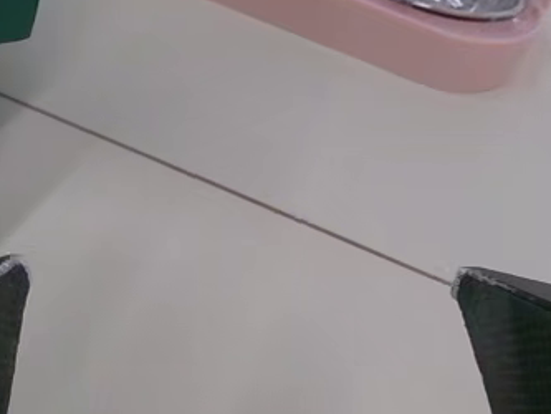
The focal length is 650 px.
Input: Report the depth value at the spot at pixel (404, 101). [mm] Roughly is fine.
Output: 385 mm
Input: So how far away from us is the spot at pixel (10, 368) in this picture? [mm] Roughly is fine.
Output: 91 mm
Input: Guess how far the spot at pixel (492, 381) is from the lens. [mm] Roughly is fine.
Output: 97 mm
Input: How far back from the lens is the spot at pixel (100, 123)? [mm] Roughly is fine.
Output: 284 mm
Input: How far off is the spot at pixel (533, 287) from whoever took this picture? [mm] Roughly is fine.
Output: 91 mm
Input: Would the spot at pixel (201, 20) be more than 300 mm from the camera in this shot? Yes or no?
Output: yes
Input: Could you estimate how far the spot at pixel (340, 252) is from the camera? [mm] Roughly is fine.
Output: 265 mm
